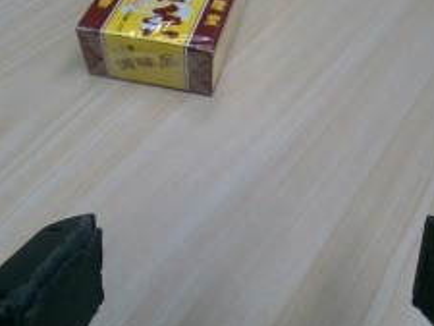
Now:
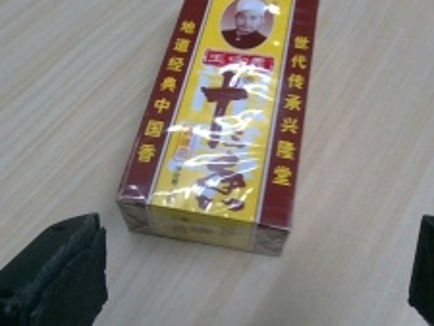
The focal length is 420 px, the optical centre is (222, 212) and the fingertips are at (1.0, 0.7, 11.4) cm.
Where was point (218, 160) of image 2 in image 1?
[162, 7]
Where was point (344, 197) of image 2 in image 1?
[273, 62]
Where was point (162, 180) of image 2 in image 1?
[115, 18]
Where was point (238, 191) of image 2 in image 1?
[176, 26]
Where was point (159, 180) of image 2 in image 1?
[112, 17]
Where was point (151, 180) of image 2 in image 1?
[106, 17]
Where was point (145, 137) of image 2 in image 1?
out of view
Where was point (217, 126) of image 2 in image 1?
out of view
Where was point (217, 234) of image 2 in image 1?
[157, 66]
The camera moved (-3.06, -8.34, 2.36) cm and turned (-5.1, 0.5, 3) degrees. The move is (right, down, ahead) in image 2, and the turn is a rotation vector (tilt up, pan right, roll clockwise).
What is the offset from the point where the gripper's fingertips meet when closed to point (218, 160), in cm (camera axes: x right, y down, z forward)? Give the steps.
Same point in image 1: (162, 7)
Lens distortion: small
Corrected for the turn = (162, 7) rotated by (5.1, -0.5, -3) degrees = (143, -38)
Parallax in y = -38 − 160 = -198 px
Pixels from centre = -38 − 212 = -250 px
Depth = (focal length × move down − pixels from centre × move ahead) / parallax = (420 × (-8.34) − (-250) × 2.36) / (-198) = (-3502.8 − (-590)) / (-198) = -2912.8 / (-198) = 14.7 cm
Right of the camera = (x − centre x) × depth / focal length = (218 − 222) × 14.7 / 420 = -0.1 cm
Down from the camera = (y − centre y) × depth / focal length = (160 − 212) × 14.7 / 420 = -1.8 cm
From the fingertips = (right, down, depth) − fingertips = (-0.1, -1.8, 14.7) − (1.0, 0.7, 11.4) = (-1.1, -2.5, 3.3) cm
Would the fingertips close on that exact spot? no
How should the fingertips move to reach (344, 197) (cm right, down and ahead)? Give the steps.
Same point in image 1: (273, 62)
Lens distortion: small
Corrected for the turn = (273, 62) rotated by (5.1, -0.5, -3) degrees = (262, 16)
Parallax in y = 16 − 197 = -181 px
Pixels from centre = 16 − 212 = -196 px
Depth = (focal length × move down − pixels from centre × move ahead) / parallax = (420 × (-8.34) − (-196) × 2.36) / (-181) = (-3502.8 − (-462.56)) / (-181) = -3040.24 / (-181) = 16.8 cm
Right of the camera = (x − centre x) × depth / focal length = (344 − 222) × 16.8 / 420 = 4.9 cm
Down from the camera = (y − centre y) × depth / focal length = (197 − 212) × 16.8 / 420 = -0.6 cm
From the fingertips = (right, down, depth) − fingertips = (4.9, -0.6, 16.8) − (1.0, 0.7, 11.4) = (3.9, -1.3, 5.4) cm
Would the fingertips close on that exact spot? no
